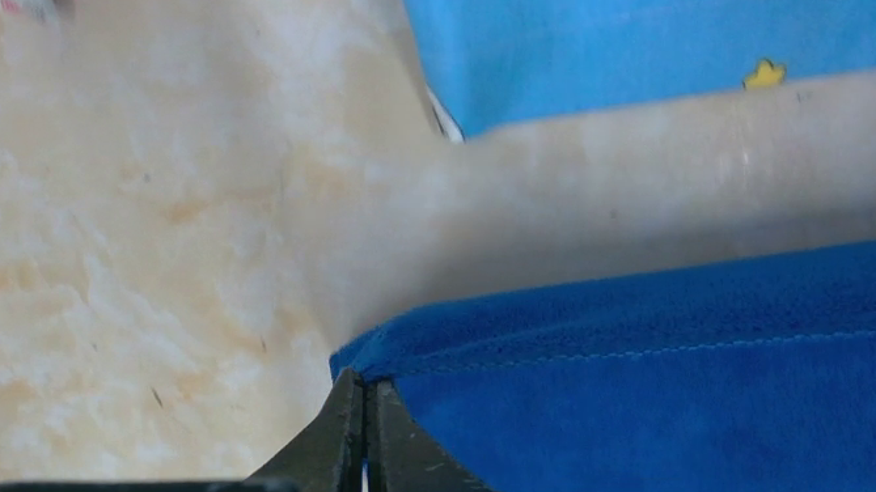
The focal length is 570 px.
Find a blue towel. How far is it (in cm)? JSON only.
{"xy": [525, 58], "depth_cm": 17.5}
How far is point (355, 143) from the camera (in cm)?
19.7
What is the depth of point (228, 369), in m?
0.231
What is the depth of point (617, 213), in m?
0.190
